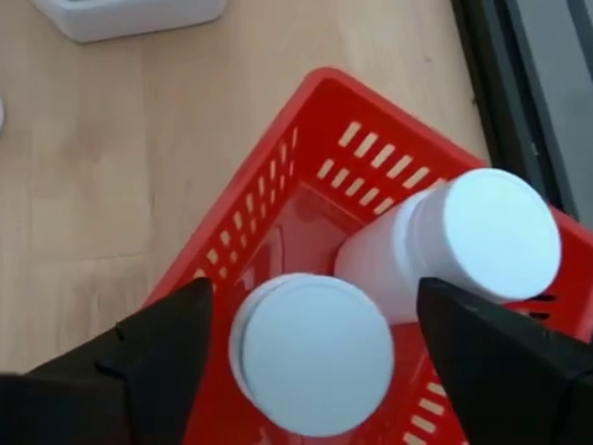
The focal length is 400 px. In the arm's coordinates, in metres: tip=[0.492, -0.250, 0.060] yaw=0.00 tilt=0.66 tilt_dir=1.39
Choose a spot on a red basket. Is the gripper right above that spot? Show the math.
Red basket: at (298, 186)
Going straight down, the gripper lands at: (314, 292)
Error right in the image ~ 0.006 m, ignoring height (the point only appears left of the landing spot because of the viewpoint)
Error up in the image ~ 0.050 m
Image right, in the arm's axes = (cos(yaw), sin(yaw)) = (cos(0.00), sin(0.00)) = (1.000, 0.000)
Image up, in the arm's axes = (-sin(yaw), cos(yaw)) = (0.000, 1.000)
Move = error right * image right + error up * image up = 0.006 * (1.000, 0.000) + 0.050 * (0.000, 1.000) = (0.006, 0.050) m
Goal = tip + move = (0.492, -0.250) + (0.006, 0.050) = (0.498, -0.200) m
Length of the move = sqrt(0.006**2 + 0.050**2) = 0.050 m
Lined up (within 0.02 m)? 0.050 >= 0.02, so no
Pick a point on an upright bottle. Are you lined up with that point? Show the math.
Upright bottle: at (313, 352)
Going straight down, the gripper lands at: (314, 292)
Error right in the image ~ -0.003 m
Error up in the image ~ -0.015 m
Image right, in the arm's axes = (cos(yaw), sin(yaw)) = (cos(0.00), sin(0.00)) = (1.000, 0.000)
Image up, in the arm's axes = (-sin(yaw), cos(yaw)) = (0.000, 1.000)
Move = error right * image right + error up * image up = -0.003 * (1.000, 0.000) + (-0.015) * (0.000, 1.000) = (-0.003, -0.015) m
Goal = tip + move = (0.492, -0.250) + (-0.003, -0.015) = (0.489, -0.265) m
Length of the move = sqrt((-0.003)**2 + (-0.015)**2) = 0.015 m
Lined up (within 0.02 m)? 0.015 < 0.02, so yes
